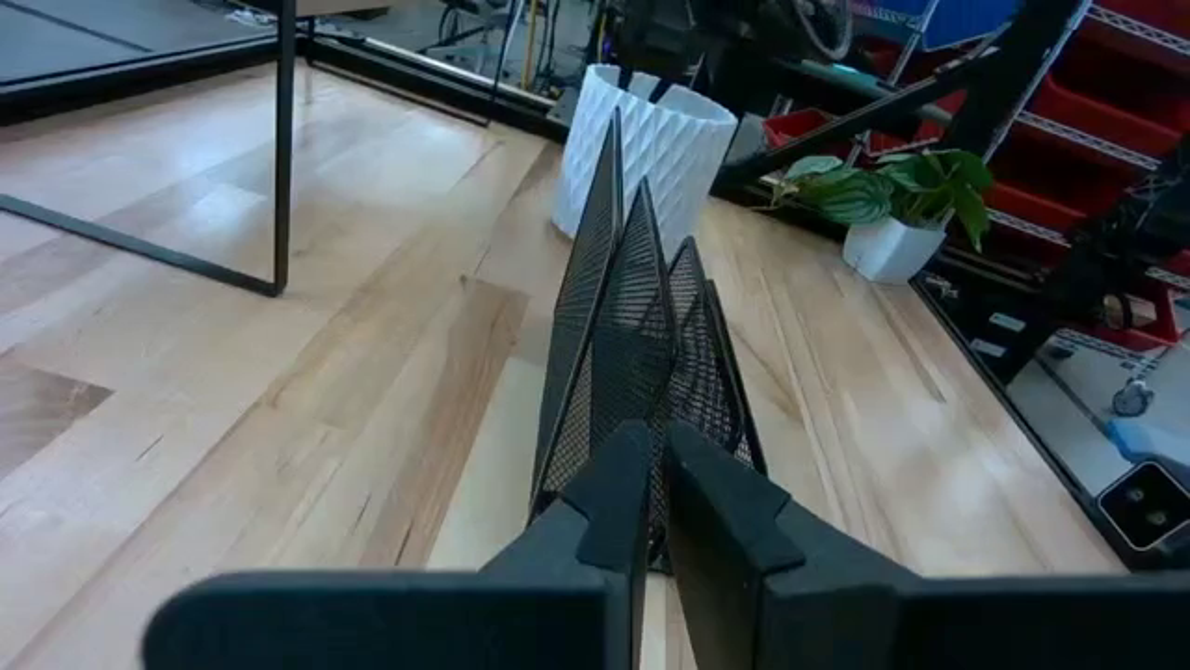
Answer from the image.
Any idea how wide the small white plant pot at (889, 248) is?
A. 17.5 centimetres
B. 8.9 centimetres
B

